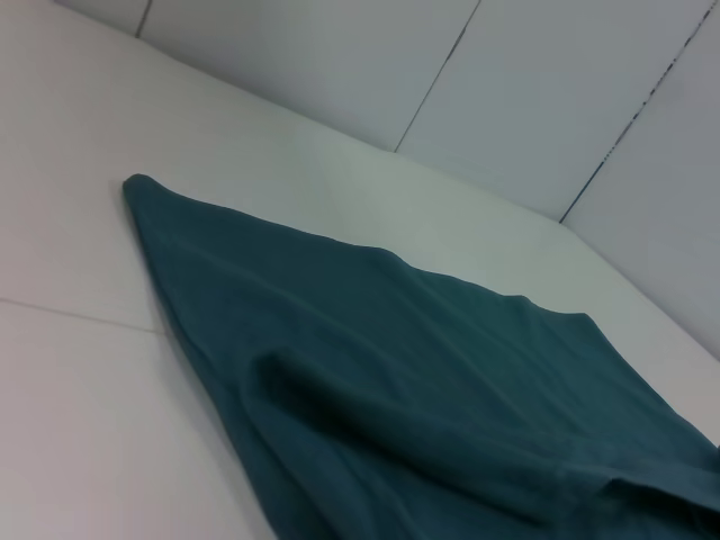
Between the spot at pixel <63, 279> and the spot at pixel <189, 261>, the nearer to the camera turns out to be the spot at pixel <63, 279>.
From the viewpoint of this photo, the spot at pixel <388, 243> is 66.9 centimetres away.
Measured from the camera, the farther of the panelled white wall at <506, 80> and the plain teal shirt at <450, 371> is the panelled white wall.
